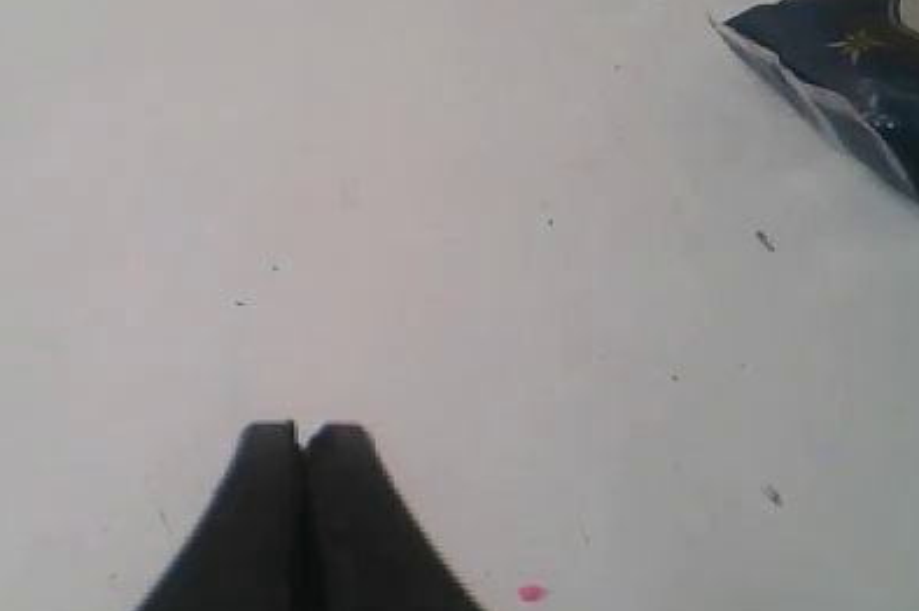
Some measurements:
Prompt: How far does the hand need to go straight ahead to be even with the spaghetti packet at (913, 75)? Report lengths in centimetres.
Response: Around 18.6 cm forward.

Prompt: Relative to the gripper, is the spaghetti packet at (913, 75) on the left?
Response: No.

